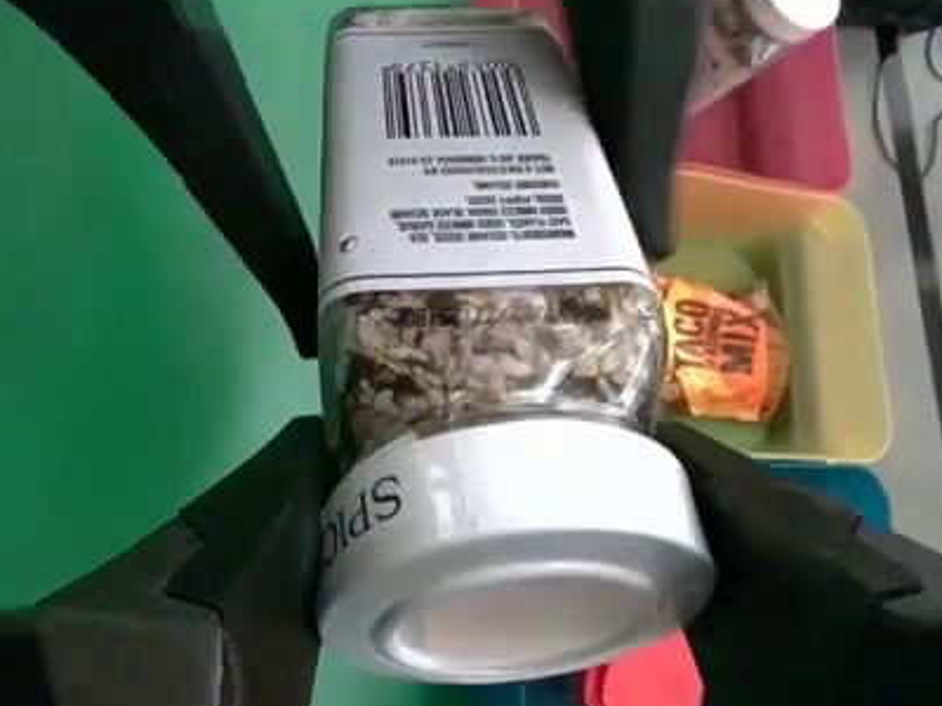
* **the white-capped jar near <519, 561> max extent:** 0.107 m
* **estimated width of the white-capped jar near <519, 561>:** 0.042 m
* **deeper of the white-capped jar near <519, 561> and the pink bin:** the pink bin
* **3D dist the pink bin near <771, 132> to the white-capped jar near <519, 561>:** 0.406 m
